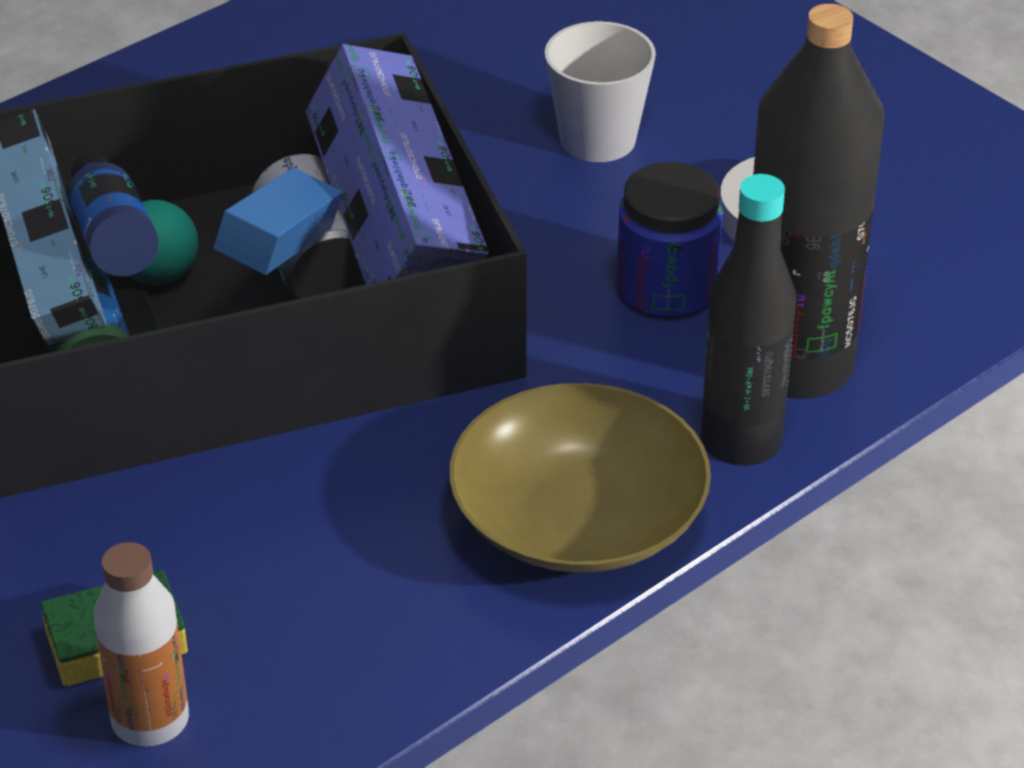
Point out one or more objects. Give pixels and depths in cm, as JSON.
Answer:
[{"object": "cup", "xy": [599, 87], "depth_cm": 201.7}, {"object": "bottle", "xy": [823, 193], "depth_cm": 173.6}]

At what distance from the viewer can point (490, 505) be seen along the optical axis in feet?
5.793

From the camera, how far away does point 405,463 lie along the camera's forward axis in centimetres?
181.4

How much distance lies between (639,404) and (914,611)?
3.318 feet

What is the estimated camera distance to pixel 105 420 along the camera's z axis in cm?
177.4

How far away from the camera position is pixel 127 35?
355.5 centimetres

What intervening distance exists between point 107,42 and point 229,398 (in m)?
1.850

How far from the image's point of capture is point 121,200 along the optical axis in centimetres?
180.3

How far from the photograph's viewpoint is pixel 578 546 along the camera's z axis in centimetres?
174.6

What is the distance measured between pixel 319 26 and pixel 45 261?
1.698 feet

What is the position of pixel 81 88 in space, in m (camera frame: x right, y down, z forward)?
(-0.373, -0.256, 2.163)

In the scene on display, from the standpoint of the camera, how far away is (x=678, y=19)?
2.242 m

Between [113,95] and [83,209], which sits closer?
[83,209]

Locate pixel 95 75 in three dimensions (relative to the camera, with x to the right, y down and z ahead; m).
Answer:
(-0.364, -0.269, 2.178)

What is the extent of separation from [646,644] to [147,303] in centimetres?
93.7

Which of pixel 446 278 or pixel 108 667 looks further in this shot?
pixel 446 278

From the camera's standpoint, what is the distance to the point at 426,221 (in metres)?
1.828

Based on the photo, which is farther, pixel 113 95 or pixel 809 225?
pixel 113 95
